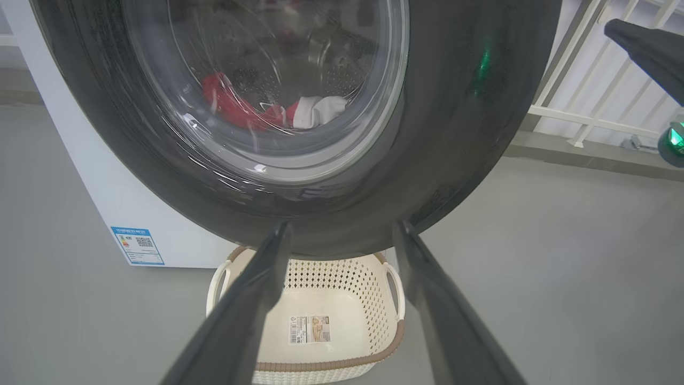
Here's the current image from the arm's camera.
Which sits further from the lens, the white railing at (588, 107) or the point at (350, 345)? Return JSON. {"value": "white railing at (588, 107)"}
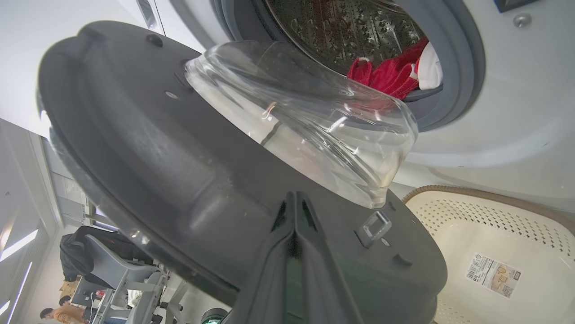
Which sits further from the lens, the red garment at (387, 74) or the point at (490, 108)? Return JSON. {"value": "red garment at (387, 74)"}
